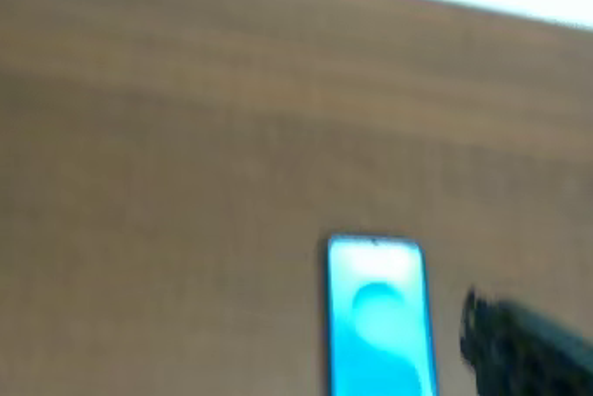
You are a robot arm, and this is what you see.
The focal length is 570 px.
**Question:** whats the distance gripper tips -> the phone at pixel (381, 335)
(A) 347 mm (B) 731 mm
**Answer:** A

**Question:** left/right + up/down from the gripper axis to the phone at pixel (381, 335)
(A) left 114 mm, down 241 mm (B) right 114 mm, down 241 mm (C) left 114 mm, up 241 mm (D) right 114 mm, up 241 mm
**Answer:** B

